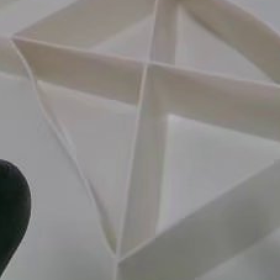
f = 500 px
<question>How much distance separates the camera from the ribbed underside near 153,88?</question>
<answer>That's 8.0 in.</answer>
<question>How much distance separates the camera from point 265,72?</question>
<answer>That's 8.2 in.</answer>
<question>How much distance separates the camera from point 252,152?</question>
<answer>That's 7.2 in.</answer>
